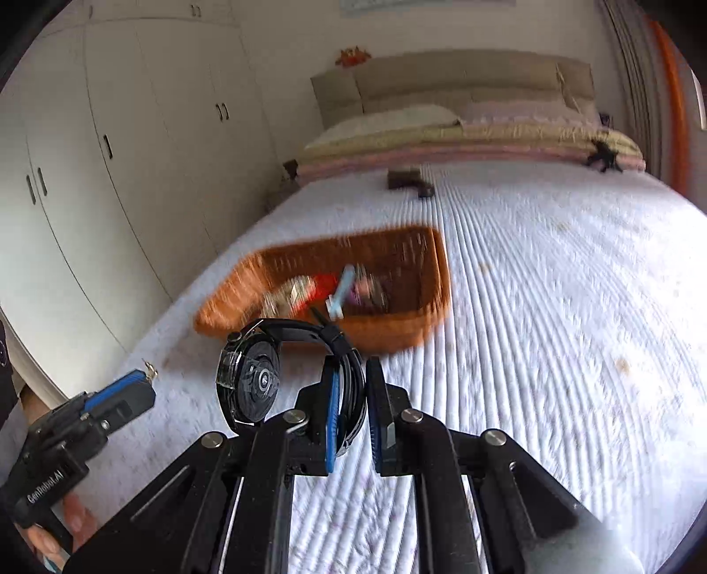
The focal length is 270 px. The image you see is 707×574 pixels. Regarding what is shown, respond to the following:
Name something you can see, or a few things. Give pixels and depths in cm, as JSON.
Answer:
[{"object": "basket", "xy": [423, 318], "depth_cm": 20.4}, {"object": "black watch", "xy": [251, 379], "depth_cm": 10.3}]

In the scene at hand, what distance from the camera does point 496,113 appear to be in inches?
33.48

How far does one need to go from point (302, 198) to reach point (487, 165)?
67.7 centimetres

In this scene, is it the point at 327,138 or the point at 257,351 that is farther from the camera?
the point at 327,138

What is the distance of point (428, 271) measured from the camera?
11.15 inches

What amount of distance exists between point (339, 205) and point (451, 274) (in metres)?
0.465

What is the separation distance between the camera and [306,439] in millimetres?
69

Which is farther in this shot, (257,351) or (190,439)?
(190,439)

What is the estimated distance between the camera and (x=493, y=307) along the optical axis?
0.276 meters

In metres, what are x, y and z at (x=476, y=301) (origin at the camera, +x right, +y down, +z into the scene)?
(0.142, 0.009, 0.290)

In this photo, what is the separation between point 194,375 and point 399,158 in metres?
1.044

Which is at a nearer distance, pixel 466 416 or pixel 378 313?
pixel 466 416

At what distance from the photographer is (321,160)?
111.2cm

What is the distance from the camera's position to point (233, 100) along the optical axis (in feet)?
4.504

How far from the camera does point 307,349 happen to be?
0.969 feet

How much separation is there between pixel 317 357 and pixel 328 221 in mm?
421

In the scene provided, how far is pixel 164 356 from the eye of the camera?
1.140 ft

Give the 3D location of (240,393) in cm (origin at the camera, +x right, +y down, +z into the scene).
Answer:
(-4.4, 3.9, 9.4)
